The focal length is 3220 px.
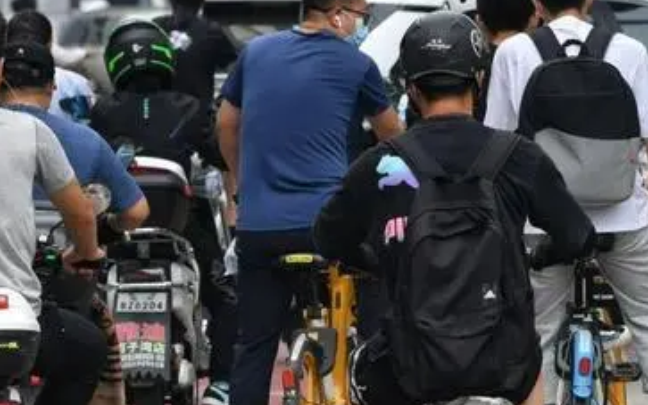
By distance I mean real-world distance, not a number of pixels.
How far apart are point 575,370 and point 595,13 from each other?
87.0 inches

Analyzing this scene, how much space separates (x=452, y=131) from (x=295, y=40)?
305 centimetres

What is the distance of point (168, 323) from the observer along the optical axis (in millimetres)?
12932

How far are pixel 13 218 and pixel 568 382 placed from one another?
249 centimetres

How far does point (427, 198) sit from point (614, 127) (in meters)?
3.03

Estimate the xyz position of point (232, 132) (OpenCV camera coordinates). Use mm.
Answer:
(-321, -245, 11326)

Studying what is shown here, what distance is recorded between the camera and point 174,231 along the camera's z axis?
13.2m

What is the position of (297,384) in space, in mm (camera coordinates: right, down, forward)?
(-87, 592, 10449)

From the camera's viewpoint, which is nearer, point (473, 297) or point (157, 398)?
point (473, 297)

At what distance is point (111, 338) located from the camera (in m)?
10.6

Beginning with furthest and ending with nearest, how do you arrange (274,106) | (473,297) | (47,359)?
(274,106), (47,359), (473,297)

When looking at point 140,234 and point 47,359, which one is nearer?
point 47,359

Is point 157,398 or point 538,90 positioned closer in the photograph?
point 538,90

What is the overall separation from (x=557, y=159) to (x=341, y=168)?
0.75m

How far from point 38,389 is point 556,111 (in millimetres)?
2264

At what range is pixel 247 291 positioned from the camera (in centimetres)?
1097

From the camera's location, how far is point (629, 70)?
10994 millimetres

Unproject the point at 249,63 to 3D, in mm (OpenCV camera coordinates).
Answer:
(-259, -481, 11126)

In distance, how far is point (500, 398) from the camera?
7.86 meters

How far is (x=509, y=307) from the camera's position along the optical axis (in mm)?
7856

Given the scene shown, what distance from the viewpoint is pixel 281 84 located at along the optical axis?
1101 centimetres

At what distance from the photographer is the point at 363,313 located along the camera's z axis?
1098 cm

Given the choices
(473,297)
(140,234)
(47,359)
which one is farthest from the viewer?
(140,234)
